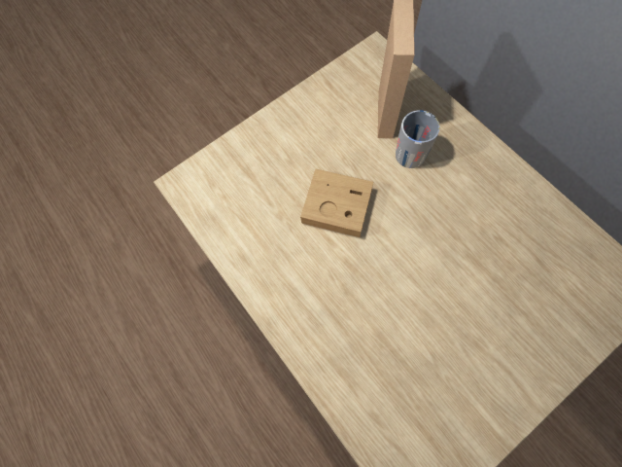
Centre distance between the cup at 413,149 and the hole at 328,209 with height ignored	0.212 meters
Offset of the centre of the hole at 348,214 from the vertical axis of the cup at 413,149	0.192 meters
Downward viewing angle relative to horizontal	70°
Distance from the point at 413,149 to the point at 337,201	0.168 meters
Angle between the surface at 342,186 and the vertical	90°
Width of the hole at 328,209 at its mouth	0.033 meters
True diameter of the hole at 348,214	0.015 meters
